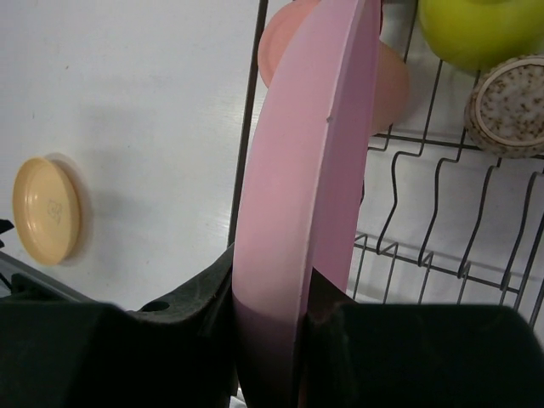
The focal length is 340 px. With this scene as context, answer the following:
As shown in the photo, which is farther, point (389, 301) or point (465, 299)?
point (389, 301)

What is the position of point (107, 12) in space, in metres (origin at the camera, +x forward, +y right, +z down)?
(0.504, -0.262, -0.290)

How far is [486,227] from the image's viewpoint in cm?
29.6

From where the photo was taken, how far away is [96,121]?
1.771 ft

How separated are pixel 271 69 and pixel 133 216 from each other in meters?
0.393

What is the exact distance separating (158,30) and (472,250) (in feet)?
1.544

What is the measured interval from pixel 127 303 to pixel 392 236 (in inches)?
17.32

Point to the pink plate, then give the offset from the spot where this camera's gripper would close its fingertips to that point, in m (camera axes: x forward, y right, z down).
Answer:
[306,170], offset (-0.074, 0.011, -0.026)

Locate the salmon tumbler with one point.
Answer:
[386,84]

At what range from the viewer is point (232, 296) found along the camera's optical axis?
3.38 inches

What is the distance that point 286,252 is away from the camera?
75 mm

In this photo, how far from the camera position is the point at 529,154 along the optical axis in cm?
23.5

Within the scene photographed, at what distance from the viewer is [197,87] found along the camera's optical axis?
43.5 cm

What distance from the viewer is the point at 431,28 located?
24.5 centimetres

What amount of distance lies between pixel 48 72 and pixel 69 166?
17.2 centimetres

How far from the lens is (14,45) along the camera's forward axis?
63.4cm

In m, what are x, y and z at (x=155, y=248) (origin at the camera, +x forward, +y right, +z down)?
(0.502, -0.185, 0.070)

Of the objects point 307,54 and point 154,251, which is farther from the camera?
point 154,251
